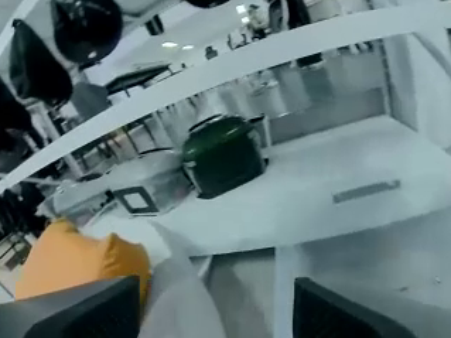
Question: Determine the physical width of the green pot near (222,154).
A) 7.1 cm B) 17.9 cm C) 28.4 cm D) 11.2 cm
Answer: C)

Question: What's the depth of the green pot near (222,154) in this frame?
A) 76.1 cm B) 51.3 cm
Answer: A)

